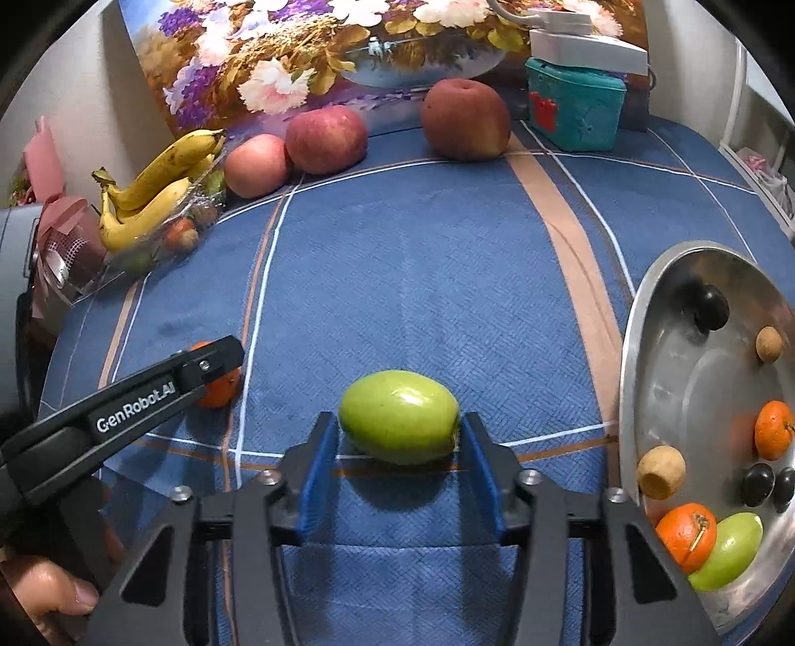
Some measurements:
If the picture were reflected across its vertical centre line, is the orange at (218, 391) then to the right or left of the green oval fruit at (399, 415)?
right

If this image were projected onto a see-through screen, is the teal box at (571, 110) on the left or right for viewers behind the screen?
left

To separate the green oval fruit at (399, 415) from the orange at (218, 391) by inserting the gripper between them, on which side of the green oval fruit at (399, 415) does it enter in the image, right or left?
left

